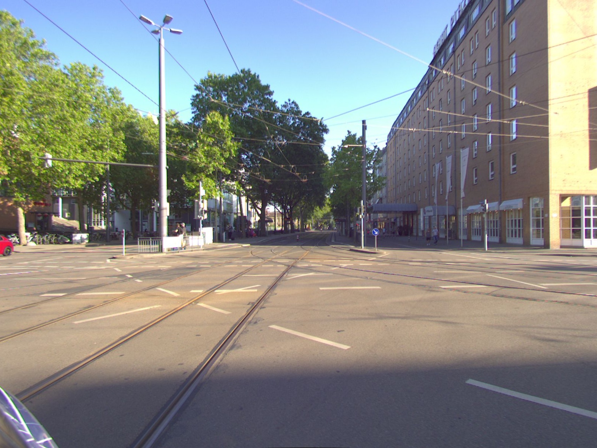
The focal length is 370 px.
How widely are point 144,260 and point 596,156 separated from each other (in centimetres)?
3106

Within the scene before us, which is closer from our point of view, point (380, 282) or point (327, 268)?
point (380, 282)

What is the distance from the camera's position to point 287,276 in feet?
41.0

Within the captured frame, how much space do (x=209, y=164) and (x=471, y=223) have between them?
28250 millimetres

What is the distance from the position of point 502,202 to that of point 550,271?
22435mm

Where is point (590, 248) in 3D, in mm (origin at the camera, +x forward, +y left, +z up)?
(26097, -20967, -1672)

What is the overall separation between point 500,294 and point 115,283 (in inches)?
407

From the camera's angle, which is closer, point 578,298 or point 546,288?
point 578,298

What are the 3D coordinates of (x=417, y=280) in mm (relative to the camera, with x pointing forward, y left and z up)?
(10981, -3559, -1625)

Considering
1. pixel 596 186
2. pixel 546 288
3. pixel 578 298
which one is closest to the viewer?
pixel 578 298

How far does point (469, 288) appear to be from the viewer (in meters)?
9.25

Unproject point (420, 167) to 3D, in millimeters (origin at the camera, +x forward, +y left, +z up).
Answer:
(60911, -20237, 9133)

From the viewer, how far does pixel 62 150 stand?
32.1 meters

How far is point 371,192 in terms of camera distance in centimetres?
3443

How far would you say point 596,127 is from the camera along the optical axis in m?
26.3

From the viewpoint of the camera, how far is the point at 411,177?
2659 inches

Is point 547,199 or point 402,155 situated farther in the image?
point 402,155

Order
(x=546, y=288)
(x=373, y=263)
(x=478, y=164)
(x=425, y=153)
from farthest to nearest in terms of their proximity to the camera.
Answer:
(x=425, y=153) > (x=478, y=164) > (x=373, y=263) > (x=546, y=288)

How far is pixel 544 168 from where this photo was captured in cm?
2659

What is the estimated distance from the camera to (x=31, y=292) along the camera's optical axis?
9506 mm

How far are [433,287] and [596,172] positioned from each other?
82.6ft

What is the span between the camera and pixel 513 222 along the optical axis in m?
31.3

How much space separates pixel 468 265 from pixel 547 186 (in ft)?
51.8
